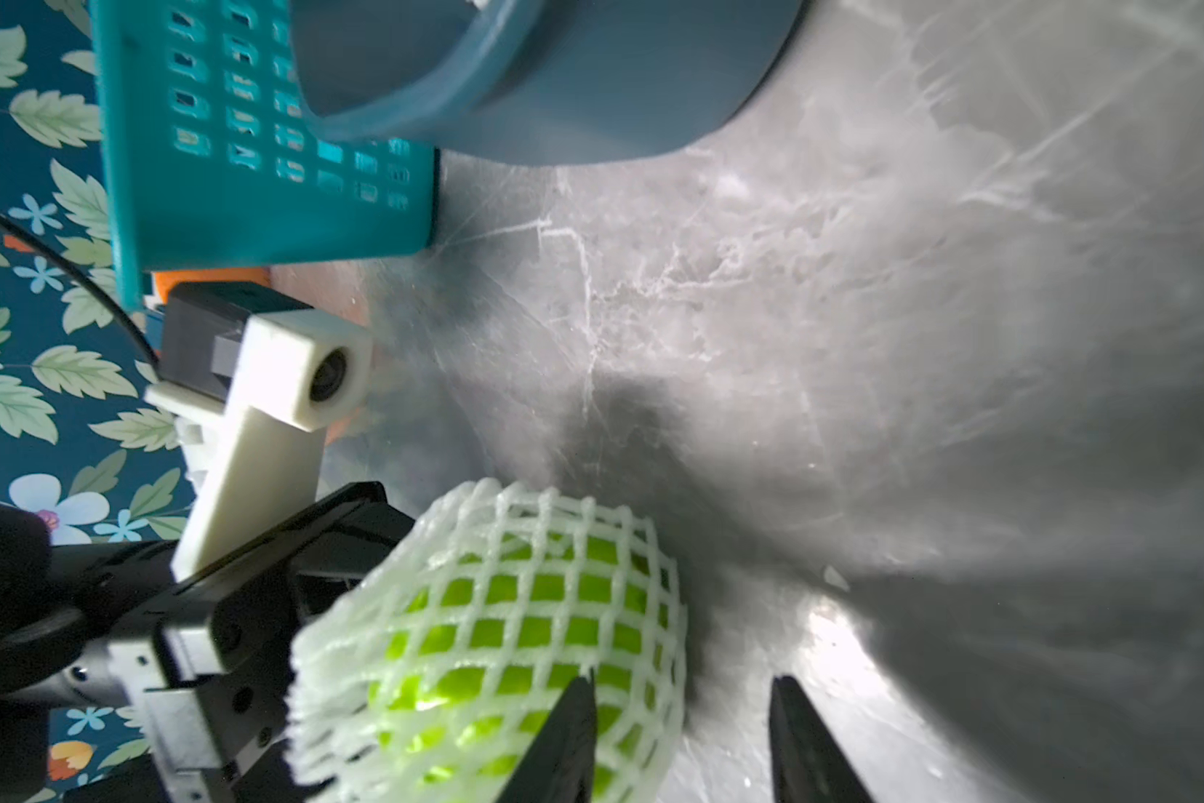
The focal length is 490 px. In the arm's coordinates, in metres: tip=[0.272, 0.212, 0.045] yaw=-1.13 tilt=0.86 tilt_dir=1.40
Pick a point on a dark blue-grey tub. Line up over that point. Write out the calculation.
Dark blue-grey tub: at (531, 83)
Where the gripper would land: (774, 641)
Error right in the image: about -0.013 m
Error up in the image: about 0.107 m
Image right, in the arm's axes = (cos(yaw), sin(yaw)) = (cos(-1.13), sin(-1.13)) = (0.427, -0.904)
Image up, in the arm's axes = (-sin(yaw), cos(yaw)) = (0.904, 0.427)
Move = error right * image right + error up * image up = -0.013 * (0.427, -0.904) + 0.107 * (0.904, 0.427) = (0.091, 0.057) m
Goal = tip + move = (0.272, 0.212) + (0.091, 0.057) = (0.363, 0.269) m
Distance to move = sqrt(0.091^2 + 0.057^2) = 0.107 m
Lined up before the move (within 0.02 m)? 0.107 >= 0.02, so no
